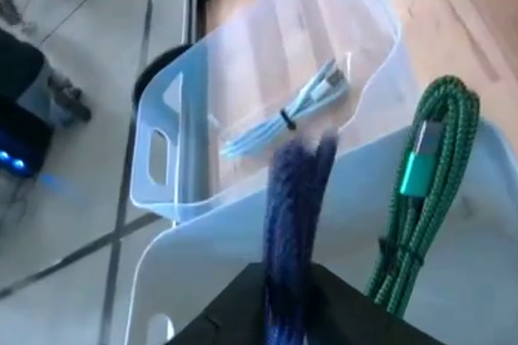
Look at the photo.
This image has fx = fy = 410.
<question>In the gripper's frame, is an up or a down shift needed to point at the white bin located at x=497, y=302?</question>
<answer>Down.</answer>
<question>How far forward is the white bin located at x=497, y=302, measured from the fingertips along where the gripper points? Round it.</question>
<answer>About 0.07 m.</answer>
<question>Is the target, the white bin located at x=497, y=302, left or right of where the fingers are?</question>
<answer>Right.</answer>
